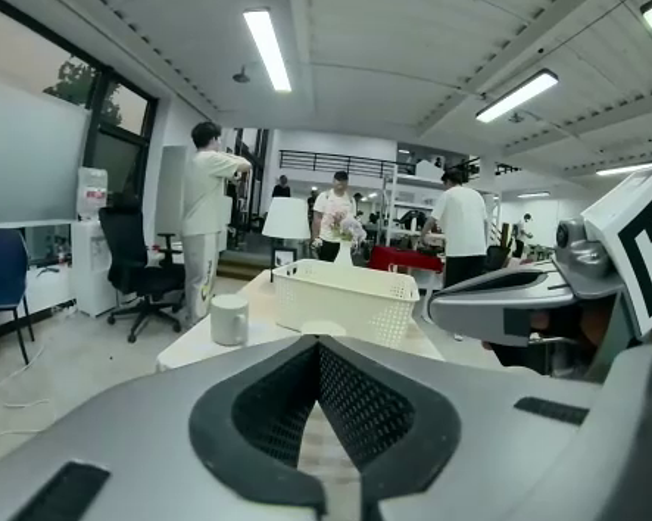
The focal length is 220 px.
Depth estimate for the surface at [159, 351], please.
4.5ft
quick q: the grey cup @ [228, 320] farther from cam than the surface at [209, 34]? (Y/N)
N
What is the distance between the camera and the surface at [311, 144]?
14.8ft
